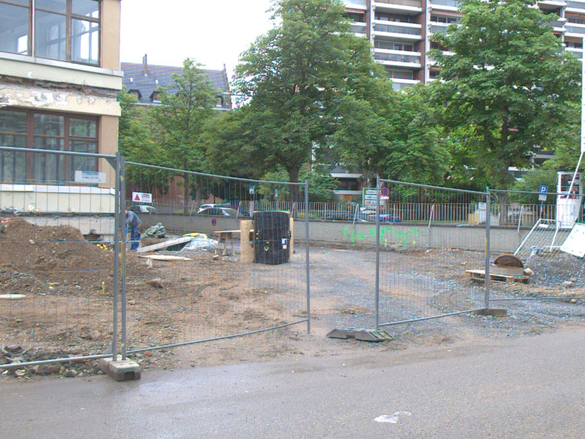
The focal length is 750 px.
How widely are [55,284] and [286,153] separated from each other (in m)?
27.7

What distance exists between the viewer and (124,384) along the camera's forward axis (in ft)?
22.6

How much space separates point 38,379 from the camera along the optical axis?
708 cm

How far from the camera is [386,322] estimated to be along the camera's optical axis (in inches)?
449

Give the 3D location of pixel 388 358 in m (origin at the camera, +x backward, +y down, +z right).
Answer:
(-8.12, 1.45, 1.05)

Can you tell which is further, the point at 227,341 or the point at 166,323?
the point at 166,323

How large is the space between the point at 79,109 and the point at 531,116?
1744cm

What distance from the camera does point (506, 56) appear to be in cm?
2975

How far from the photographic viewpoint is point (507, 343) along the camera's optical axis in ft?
30.5

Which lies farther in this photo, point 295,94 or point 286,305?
point 295,94

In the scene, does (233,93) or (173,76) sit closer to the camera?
(233,93)

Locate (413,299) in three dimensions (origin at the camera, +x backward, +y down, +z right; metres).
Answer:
(-14.21, 1.47, 2.31)

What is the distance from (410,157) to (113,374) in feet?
157

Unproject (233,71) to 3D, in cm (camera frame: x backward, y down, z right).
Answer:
(-4112, -776, -323)

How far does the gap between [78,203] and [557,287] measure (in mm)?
18122

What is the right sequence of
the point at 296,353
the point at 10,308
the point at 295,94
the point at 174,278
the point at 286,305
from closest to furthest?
1. the point at 296,353
2. the point at 10,308
3. the point at 286,305
4. the point at 174,278
5. the point at 295,94

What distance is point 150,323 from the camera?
1020cm

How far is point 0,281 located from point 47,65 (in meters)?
14.7

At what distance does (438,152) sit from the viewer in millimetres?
55825

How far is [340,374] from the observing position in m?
7.42

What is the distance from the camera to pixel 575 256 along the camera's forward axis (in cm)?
2172

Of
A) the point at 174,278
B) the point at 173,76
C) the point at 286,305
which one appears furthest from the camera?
the point at 173,76

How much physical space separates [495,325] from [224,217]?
2819cm
